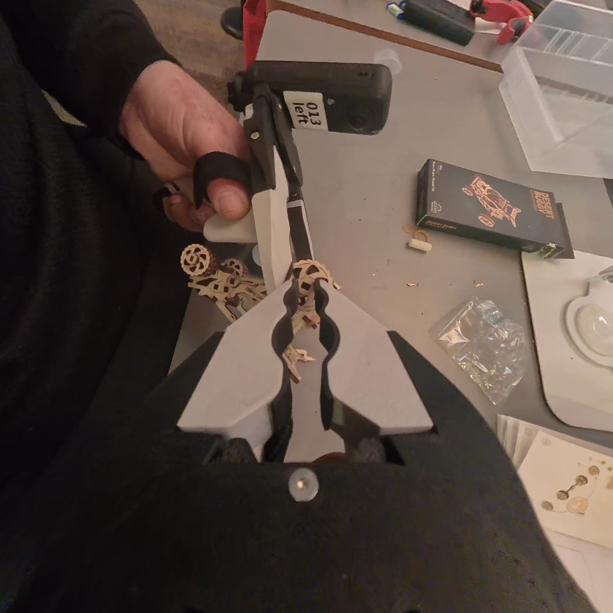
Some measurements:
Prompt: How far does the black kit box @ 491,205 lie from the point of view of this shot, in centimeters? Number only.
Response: 32.3

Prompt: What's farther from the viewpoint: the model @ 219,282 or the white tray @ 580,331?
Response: white tray

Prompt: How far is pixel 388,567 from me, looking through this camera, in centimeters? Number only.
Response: 4.0

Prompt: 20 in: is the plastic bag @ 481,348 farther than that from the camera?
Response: No

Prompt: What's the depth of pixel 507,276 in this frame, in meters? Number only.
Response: 0.325

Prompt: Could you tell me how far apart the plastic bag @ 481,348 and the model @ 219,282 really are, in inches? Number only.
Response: 10.8

